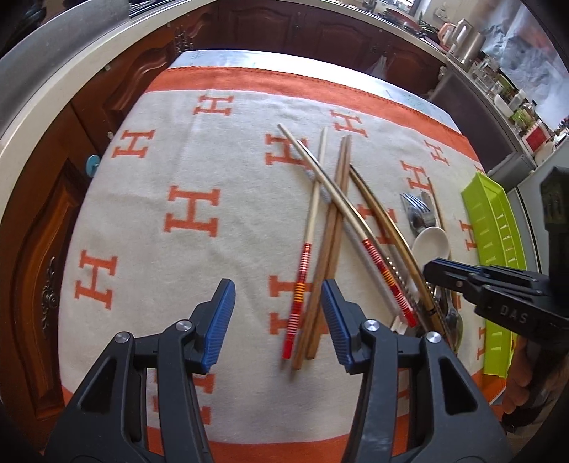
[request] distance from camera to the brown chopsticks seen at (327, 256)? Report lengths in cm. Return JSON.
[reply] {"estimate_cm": 17.2}
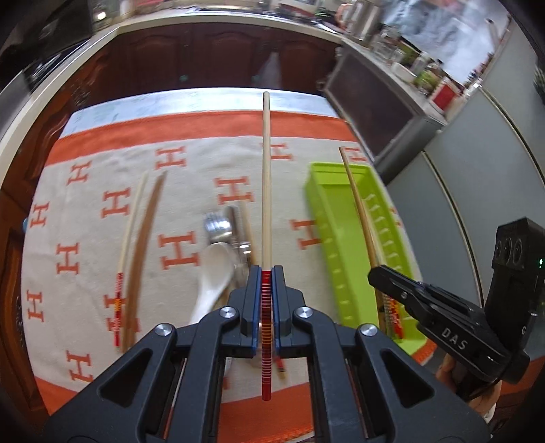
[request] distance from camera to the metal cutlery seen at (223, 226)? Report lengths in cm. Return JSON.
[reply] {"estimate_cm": 25.2}
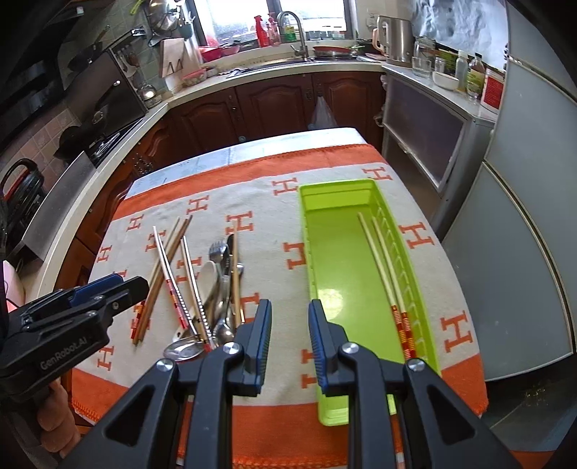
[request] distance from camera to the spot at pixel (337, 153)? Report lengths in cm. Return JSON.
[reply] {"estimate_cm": 43.0}
